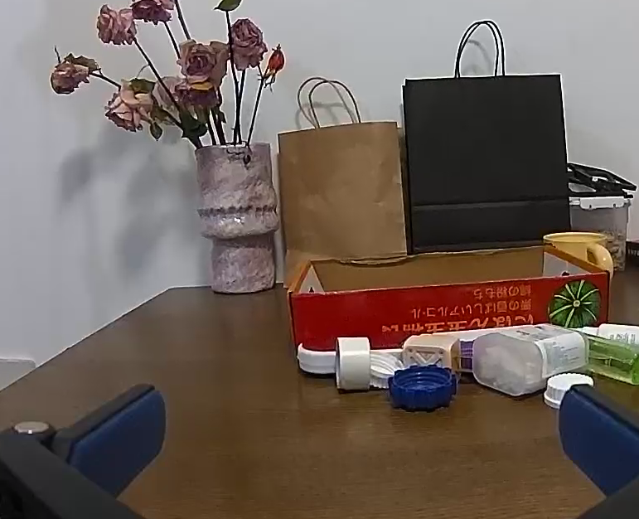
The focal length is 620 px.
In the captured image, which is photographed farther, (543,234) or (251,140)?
(251,140)

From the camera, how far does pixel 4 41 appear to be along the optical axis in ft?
3.651

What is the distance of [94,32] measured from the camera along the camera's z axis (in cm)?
108.8

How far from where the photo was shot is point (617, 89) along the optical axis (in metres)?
0.988

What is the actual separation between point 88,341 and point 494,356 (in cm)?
51.0

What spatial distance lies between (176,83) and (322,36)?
0.289 metres

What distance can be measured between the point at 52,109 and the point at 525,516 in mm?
1123

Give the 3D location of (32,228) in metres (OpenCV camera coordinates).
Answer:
(-0.582, -0.059, 1.162)

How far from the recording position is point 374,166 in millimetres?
998

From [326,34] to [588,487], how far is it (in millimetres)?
902

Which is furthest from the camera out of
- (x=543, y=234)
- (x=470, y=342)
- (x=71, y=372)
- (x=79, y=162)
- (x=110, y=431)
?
(x=79, y=162)

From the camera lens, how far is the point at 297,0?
3.395 ft

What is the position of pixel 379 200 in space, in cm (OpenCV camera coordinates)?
(9.6, -9.6, 99.6)

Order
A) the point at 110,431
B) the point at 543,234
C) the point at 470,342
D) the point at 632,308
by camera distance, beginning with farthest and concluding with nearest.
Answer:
the point at 543,234 → the point at 632,308 → the point at 470,342 → the point at 110,431

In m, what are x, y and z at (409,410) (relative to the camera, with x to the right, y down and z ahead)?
(0.070, 0.120, 0.476)

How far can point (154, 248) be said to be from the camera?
1.137 meters

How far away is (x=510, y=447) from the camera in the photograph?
0.391 meters

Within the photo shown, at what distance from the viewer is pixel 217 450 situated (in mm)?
430

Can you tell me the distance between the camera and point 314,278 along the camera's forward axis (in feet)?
2.648

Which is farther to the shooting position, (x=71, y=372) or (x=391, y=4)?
(x=391, y=4)

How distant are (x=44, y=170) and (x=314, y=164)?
55.3 centimetres

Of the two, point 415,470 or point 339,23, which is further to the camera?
point 339,23

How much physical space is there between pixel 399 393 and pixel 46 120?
0.965 meters
